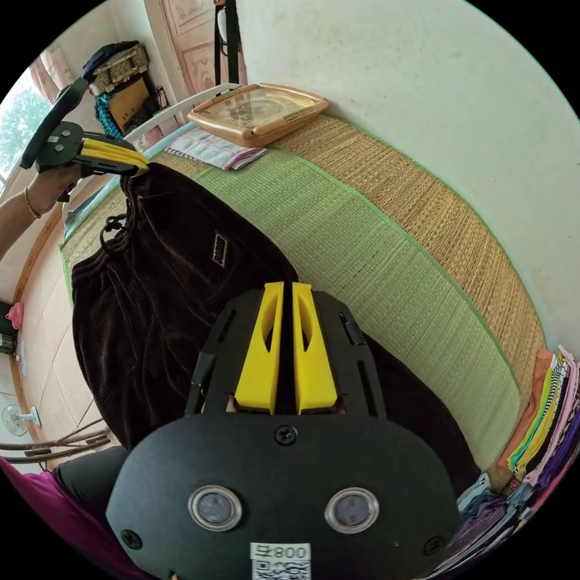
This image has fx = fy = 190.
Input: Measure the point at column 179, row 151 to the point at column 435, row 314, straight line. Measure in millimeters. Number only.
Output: 985
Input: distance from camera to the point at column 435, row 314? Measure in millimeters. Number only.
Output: 379
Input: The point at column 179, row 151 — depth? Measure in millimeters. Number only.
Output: 538
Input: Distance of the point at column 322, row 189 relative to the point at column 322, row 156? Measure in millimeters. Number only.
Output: 154
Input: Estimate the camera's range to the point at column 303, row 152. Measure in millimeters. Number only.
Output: 515
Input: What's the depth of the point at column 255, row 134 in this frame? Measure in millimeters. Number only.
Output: 452
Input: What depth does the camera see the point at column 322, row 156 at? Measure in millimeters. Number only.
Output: 509
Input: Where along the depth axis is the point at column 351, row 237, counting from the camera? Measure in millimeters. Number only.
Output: 429
